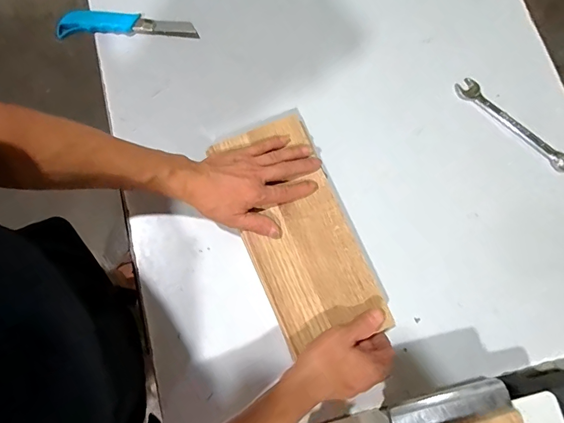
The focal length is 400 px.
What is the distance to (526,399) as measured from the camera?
0.51m

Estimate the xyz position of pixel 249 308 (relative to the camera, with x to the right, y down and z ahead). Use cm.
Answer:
(-5.1, 13.1, 55.0)

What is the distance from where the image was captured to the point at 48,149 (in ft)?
1.20

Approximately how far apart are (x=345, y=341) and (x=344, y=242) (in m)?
0.12

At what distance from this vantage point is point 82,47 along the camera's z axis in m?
1.40

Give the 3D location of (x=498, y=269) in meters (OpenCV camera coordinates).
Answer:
(0.294, 0.079, 0.610)

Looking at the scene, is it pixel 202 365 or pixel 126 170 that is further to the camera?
pixel 202 365

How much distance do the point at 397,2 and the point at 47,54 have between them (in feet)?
4.44

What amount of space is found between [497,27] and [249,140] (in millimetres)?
463

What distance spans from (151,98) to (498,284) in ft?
1.86

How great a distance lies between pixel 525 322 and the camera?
599mm

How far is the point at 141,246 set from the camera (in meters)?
0.55

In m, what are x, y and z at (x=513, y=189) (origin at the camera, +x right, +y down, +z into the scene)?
(0.332, -0.034, 0.641)

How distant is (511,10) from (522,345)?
519 mm

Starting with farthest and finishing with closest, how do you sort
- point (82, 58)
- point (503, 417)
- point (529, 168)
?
point (82, 58), point (529, 168), point (503, 417)

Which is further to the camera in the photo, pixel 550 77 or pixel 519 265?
pixel 550 77

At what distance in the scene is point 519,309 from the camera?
0.60 meters

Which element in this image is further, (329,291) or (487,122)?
(487,122)

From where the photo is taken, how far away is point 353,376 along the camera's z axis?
44.9cm

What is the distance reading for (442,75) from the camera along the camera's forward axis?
0.66 m

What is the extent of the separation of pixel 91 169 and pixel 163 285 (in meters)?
0.21

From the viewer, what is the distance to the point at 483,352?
0.58 meters

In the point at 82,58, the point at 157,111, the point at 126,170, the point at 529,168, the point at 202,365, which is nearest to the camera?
the point at 126,170
